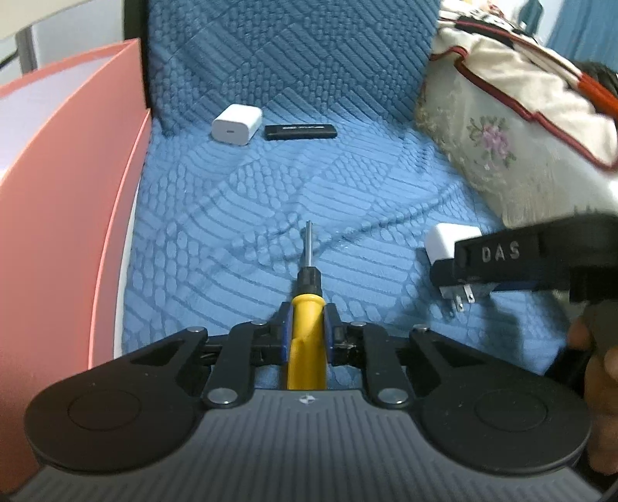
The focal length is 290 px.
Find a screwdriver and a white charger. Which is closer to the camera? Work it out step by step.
Screwdriver: at (308, 351), depth: about 12.4 cm
White charger: at (239, 122), depth: about 27.4 cm
Depths: 12.4 < 27.4
Closer: screwdriver
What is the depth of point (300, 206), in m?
0.238
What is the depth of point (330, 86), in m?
0.325
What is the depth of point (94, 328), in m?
0.117
